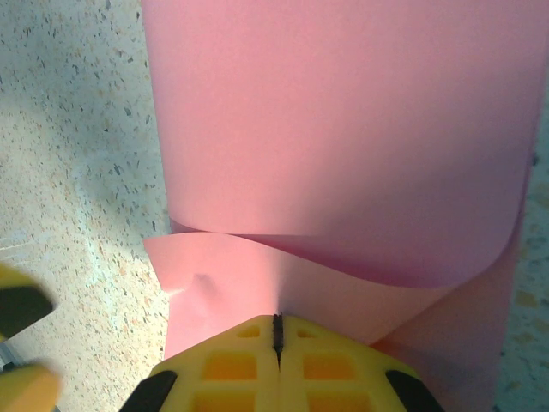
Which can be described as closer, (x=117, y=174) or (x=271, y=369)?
(x=271, y=369)

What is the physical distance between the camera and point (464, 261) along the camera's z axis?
61 mm

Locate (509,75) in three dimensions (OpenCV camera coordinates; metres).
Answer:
(0.035, -0.020, 0.050)

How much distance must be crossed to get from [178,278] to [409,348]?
0.269ft

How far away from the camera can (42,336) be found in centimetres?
29.8

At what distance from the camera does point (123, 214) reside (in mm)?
141

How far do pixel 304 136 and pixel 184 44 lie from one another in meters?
0.047

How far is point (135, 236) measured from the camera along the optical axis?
0.139 m

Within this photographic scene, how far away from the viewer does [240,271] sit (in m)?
0.101

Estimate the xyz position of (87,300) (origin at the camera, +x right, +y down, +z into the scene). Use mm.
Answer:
(-111, 54, 196)

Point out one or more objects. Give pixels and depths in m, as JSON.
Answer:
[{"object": "sheet", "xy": [343, 112], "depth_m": 0.069}]

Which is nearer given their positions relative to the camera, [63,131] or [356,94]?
[356,94]

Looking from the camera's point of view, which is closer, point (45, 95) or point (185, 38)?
point (185, 38)

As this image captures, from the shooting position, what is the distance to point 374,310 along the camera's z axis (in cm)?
7.6

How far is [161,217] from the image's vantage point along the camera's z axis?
0.122m

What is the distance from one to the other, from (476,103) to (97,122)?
0.135 m

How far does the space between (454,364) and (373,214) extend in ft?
0.111

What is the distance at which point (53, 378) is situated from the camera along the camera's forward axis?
0.302 feet
